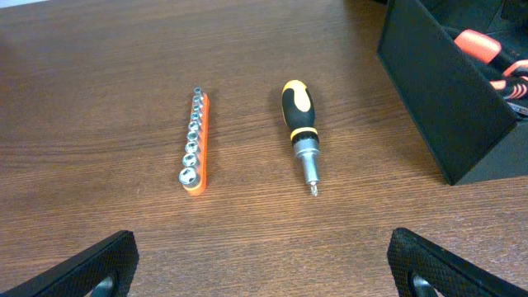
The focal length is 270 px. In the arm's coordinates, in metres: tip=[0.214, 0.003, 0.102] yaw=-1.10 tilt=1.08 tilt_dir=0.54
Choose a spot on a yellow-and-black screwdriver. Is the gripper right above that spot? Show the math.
Yellow-and-black screwdriver: at (298, 103)
Going straight down, the gripper lands at: (283, 291)
Offset right in the picture ~ 0.022 m
Offset up in the picture ~ 0.151 m
Picture right, in the arm's axes = (cos(yaw), sin(yaw)) = (cos(-1.10), sin(-1.10)) = (0.454, -0.891)
Picture up, in the arm's axes = (-sin(yaw), cos(yaw)) = (0.891, 0.454)
Move = offset right * picture right + offset up * picture up = 0.022 * (0.454, -0.891) + 0.151 * (0.891, 0.454) = (0.145, 0.049) m
Goal = tip + move = (0.214, 0.003) + (0.145, 0.049) = (0.359, 0.052) m
Length of the move = sqrt(0.145**2 + 0.049**2) = 0.153 m
Lined up (within 0.02 m)? 0.153 >= 0.02, so no
